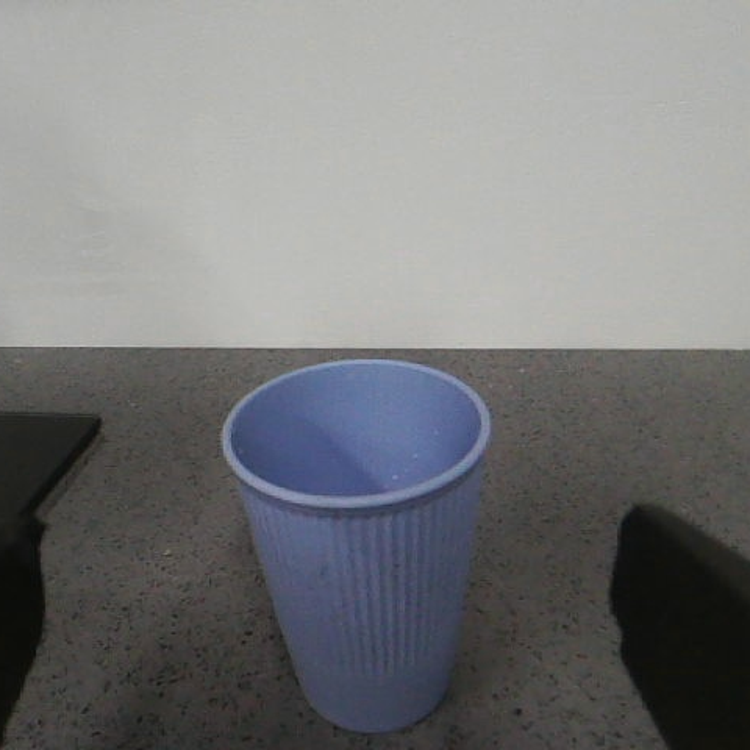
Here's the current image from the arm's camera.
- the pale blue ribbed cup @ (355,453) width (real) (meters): 0.066
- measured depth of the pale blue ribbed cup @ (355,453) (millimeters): 275
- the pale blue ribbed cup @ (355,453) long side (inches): 4.7
